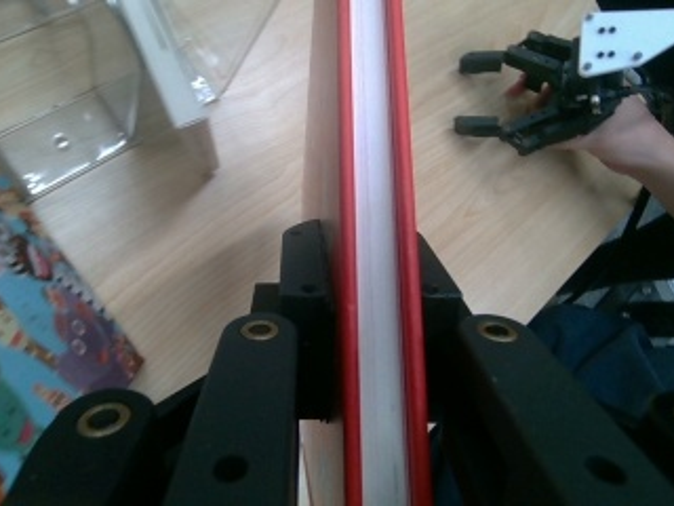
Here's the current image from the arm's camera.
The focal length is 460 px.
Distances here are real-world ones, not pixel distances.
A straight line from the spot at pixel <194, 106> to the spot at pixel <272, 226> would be 0.159 m long.
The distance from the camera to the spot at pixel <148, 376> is 0.306 m.
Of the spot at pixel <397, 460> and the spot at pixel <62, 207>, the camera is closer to the spot at pixel <397, 460>.
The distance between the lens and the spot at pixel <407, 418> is 0.072 m.
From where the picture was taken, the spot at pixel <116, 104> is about 0.293 m away.
